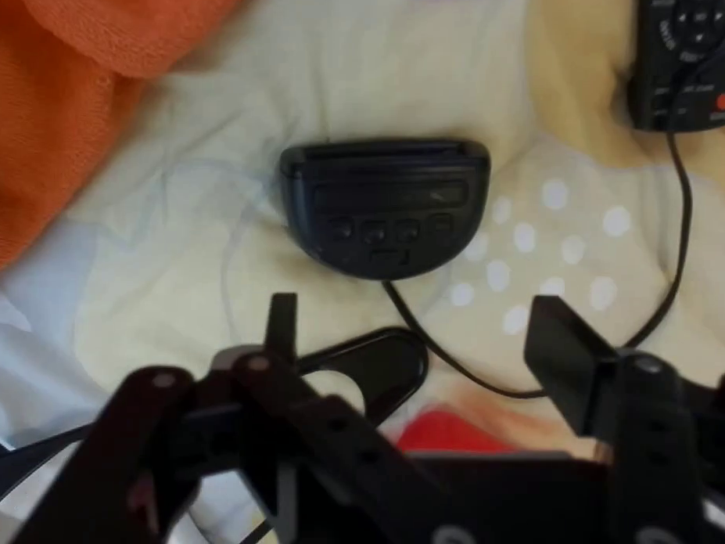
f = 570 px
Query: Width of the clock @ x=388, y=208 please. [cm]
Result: 9.4 cm
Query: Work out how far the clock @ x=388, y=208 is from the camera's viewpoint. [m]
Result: 0.265 m
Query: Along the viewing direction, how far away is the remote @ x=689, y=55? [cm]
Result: 27.0 cm
